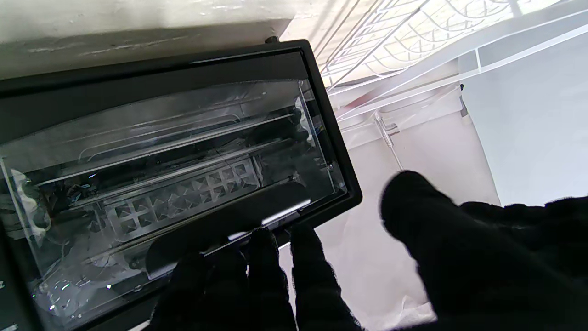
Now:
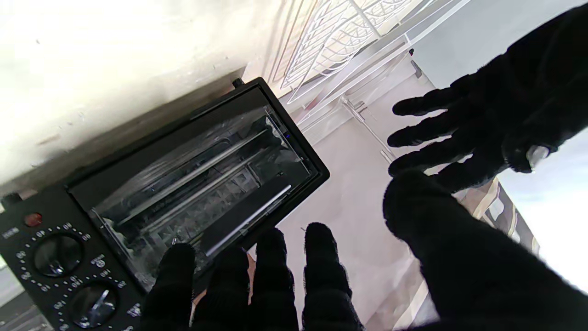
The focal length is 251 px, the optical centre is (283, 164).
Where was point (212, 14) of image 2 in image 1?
out of view
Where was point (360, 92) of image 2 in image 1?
[396, 113]
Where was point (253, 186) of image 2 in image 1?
[252, 185]
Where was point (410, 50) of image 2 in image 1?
[461, 85]
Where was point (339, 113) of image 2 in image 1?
[368, 129]
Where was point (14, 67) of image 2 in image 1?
out of view
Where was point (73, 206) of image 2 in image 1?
out of view
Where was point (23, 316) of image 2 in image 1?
out of view
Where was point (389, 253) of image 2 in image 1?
[382, 303]
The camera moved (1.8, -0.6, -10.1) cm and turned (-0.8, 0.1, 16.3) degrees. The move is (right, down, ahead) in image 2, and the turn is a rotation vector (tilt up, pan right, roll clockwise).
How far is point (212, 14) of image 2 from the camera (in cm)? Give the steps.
Same point in image 1: out of view, so can't triangulate
Depth by eye ≈ 20.3 cm
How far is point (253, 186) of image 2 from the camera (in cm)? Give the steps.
Same point in image 1: (252, 185)
Lens distortion: small
Without the rotation = (252, 185) rotated by (0.8, -0.1, -16.3) degrees = (258, 189)
Parallax in x = 258 - 253 = 5 px, too small to triangulate
Depth by eye ≈ 31.6 cm
